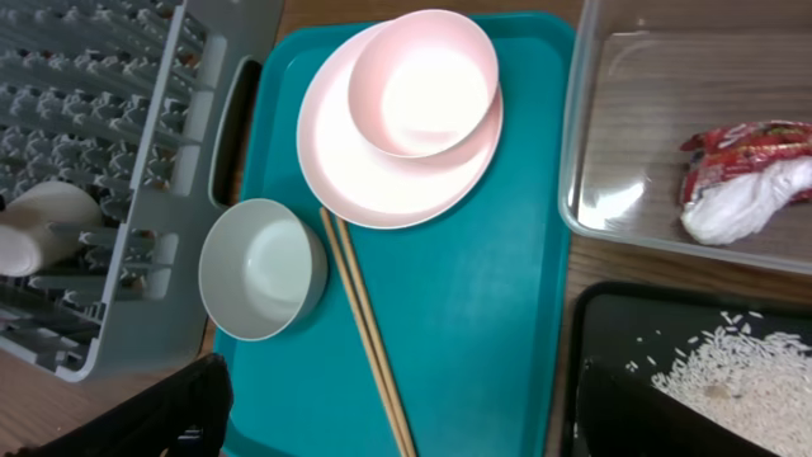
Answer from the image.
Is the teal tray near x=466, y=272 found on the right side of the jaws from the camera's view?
Yes
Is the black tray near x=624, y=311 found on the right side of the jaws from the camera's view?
Yes
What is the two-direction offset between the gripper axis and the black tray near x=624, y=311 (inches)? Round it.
6 in right, 4 in down
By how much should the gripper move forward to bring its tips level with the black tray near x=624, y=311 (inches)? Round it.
7 in
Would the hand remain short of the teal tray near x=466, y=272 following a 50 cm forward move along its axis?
No
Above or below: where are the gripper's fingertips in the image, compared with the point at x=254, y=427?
Above
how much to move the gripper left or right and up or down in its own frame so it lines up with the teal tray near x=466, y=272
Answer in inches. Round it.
2 in right, 4 in down
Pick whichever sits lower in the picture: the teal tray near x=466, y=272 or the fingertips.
The fingertips
